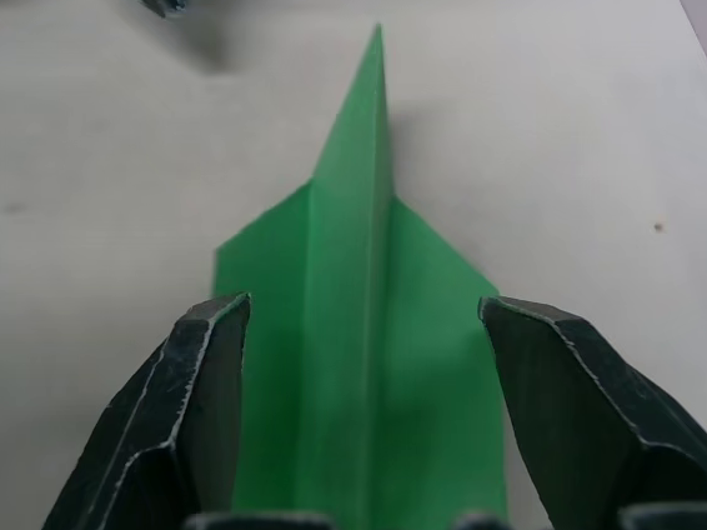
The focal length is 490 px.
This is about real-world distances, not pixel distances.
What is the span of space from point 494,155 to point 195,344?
0.13 meters

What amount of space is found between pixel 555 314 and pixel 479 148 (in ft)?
0.33

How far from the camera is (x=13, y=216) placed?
136 mm

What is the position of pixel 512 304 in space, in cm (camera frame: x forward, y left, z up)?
(9.4, -3.0, -0.7)

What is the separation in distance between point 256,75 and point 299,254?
0.215 ft

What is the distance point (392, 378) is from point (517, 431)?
0.118 ft

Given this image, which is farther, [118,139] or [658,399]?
[118,139]

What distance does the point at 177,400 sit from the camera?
6.3 cm

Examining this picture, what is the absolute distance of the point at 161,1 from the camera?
13.1 cm

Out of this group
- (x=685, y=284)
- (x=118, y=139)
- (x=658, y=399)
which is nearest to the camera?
(x=658, y=399)

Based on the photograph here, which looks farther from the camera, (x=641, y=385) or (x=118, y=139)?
(x=118, y=139)

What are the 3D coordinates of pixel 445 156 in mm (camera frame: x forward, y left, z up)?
(167, -31, 37)

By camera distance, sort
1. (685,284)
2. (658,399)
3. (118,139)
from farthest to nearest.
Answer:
(685,284)
(118,139)
(658,399)

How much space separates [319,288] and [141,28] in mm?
109

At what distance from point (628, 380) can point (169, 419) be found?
61 millimetres

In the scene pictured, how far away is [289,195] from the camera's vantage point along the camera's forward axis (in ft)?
0.50

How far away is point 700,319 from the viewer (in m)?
0.17

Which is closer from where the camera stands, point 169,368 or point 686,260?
point 169,368

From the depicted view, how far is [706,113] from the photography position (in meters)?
0.20

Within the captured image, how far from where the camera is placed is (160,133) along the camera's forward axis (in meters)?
0.15

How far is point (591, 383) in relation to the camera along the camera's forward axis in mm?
68

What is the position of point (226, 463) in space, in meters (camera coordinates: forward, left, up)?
(0.074, 0.019, -0.030)

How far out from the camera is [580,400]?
0.07 meters
